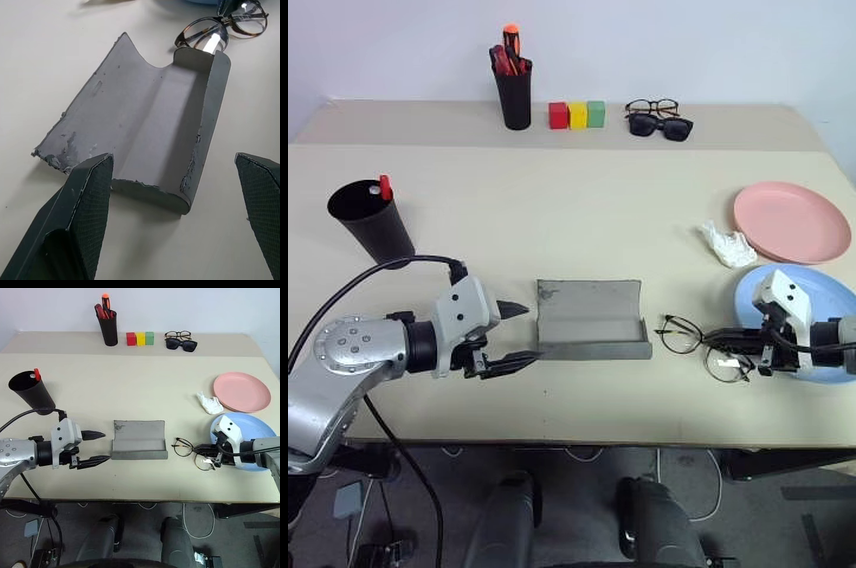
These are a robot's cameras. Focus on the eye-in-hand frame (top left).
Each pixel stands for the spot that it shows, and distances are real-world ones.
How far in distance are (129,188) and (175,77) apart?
0.138m

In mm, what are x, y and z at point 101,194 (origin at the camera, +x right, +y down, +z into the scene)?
(-14, 20, 87)

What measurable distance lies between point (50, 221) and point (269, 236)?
0.067 m

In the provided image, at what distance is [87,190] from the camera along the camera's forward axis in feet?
0.237

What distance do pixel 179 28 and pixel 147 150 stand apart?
0.624 feet

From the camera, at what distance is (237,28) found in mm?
283

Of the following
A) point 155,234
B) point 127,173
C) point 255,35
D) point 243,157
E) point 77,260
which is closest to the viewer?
point 77,260

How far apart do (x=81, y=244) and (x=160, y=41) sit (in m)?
0.276

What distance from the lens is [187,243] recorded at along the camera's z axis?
146 millimetres

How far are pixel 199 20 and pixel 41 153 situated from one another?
0.257m

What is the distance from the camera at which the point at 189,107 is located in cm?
22.0

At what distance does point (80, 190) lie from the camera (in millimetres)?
70

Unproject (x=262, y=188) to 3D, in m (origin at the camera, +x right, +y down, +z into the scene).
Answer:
(0.042, 0.017, 0.078)

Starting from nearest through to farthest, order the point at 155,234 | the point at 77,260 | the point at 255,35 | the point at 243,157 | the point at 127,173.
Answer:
the point at 77,260 → the point at 243,157 → the point at 155,234 → the point at 127,173 → the point at 255,35

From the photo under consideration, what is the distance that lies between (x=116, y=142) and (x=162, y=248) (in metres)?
0.098

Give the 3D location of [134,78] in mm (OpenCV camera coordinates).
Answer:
(-6, -67, 253)

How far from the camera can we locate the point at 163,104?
227 millimetres

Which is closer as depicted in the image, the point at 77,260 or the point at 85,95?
the point at 77,260

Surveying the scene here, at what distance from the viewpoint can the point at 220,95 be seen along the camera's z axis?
0.634 feet

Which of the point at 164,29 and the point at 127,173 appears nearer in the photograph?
the point at 127,173

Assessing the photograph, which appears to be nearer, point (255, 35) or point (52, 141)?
point (52, 141)

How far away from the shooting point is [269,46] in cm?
25.5

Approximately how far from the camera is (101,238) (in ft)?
0.273
